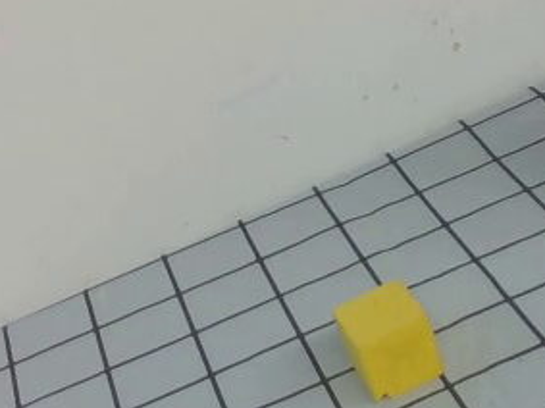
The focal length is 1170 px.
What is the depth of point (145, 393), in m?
0.585
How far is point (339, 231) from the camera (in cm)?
65.3
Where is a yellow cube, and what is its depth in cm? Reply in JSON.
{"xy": [386, 328], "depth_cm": 51.3}
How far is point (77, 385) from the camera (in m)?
0.606
